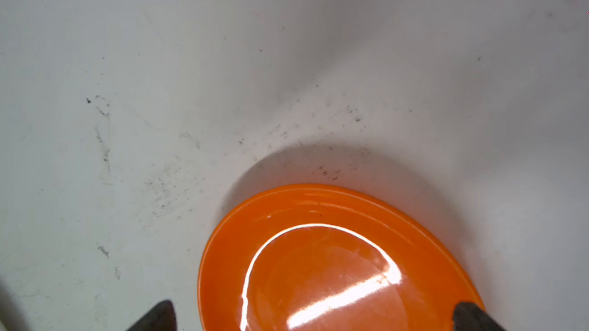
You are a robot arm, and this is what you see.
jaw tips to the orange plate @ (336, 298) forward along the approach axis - 4 centimeters
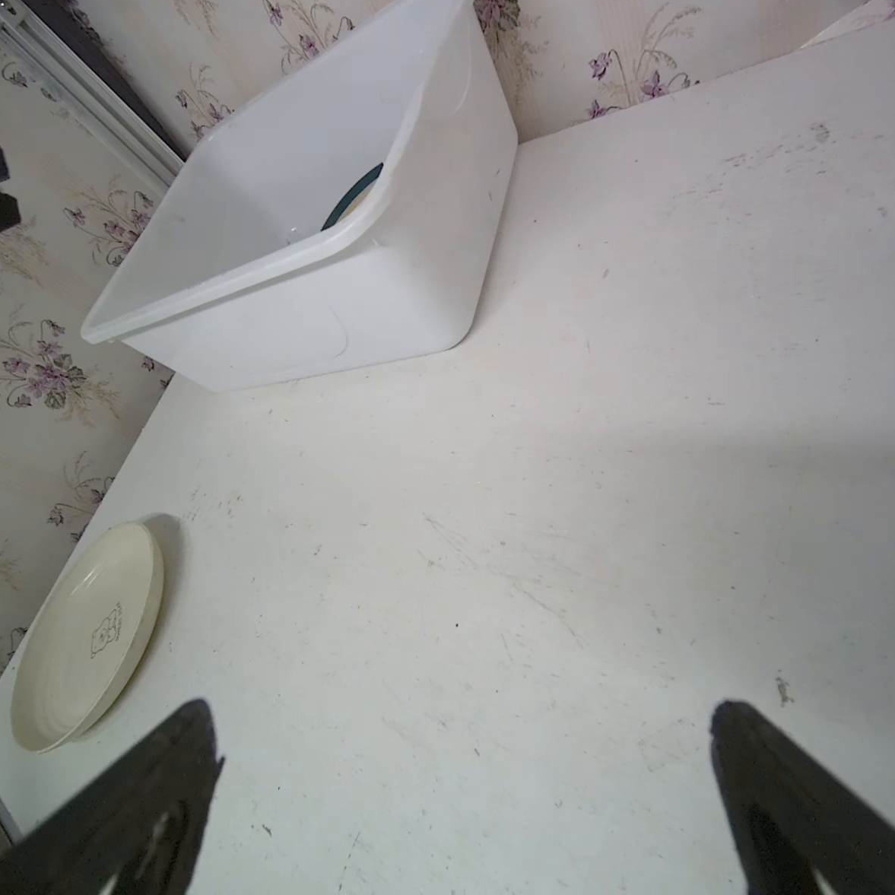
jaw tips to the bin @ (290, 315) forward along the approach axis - 35 centimeters
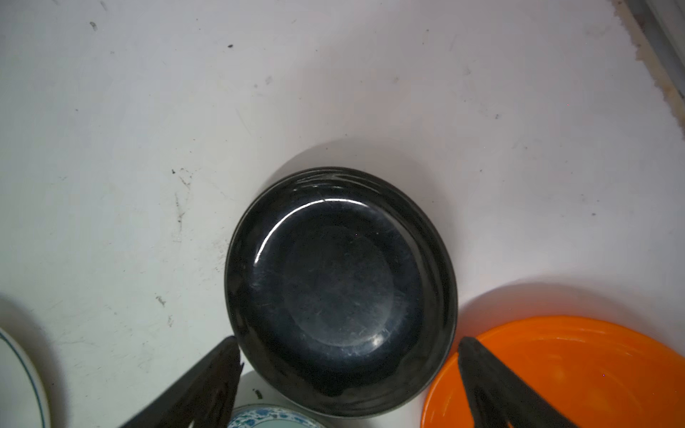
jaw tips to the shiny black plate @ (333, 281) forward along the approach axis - 7 centimeters
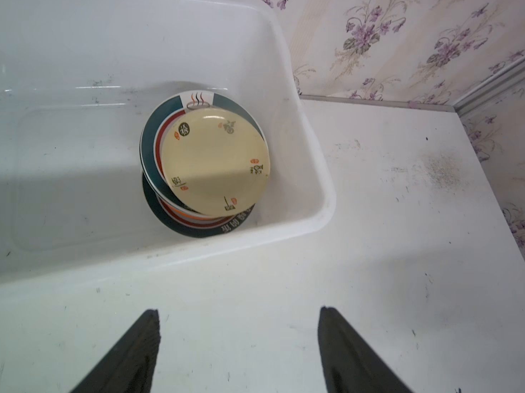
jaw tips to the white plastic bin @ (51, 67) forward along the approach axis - 31 centimeters
